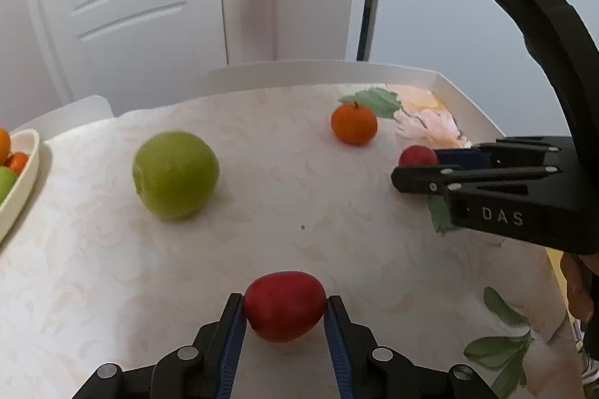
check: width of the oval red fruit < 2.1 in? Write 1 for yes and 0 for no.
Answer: 1
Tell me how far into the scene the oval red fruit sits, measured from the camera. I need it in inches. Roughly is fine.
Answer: 4
